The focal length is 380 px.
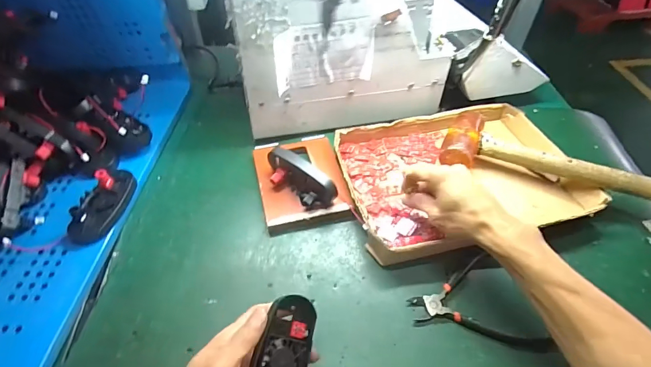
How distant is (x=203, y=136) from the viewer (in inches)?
24.80

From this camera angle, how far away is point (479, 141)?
55.1 cm

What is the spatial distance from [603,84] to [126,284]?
221.8 centimetres

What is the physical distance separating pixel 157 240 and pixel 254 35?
0.296 meters

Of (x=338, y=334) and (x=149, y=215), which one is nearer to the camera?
(x=338, y=334)

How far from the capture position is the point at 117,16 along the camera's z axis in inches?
23.26

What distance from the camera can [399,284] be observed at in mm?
453

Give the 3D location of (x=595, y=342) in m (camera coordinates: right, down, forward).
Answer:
(0.219, 0.129, 0.305)

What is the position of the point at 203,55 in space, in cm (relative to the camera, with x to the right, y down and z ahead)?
(-25.1, -26.1, 76.8)

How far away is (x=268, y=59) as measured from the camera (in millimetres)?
510

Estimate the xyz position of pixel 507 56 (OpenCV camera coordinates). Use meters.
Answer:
(0.295, -0.206, 0.607)

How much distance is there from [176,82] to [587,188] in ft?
2.204

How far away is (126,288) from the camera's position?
449 millimetres

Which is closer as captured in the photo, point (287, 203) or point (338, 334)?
point (338, 334)

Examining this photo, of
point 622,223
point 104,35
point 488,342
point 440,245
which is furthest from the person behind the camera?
point 104,35

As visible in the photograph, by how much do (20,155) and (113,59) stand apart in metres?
0.224

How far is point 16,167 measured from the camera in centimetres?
48.9

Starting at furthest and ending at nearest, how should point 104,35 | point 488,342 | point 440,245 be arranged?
point 104,35, point 440,245, point 488,342

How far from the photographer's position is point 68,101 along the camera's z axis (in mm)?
617

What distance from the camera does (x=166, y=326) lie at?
42.4 centimetres

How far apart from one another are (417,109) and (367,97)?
9.9 cm

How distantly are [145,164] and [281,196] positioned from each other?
0.221 m
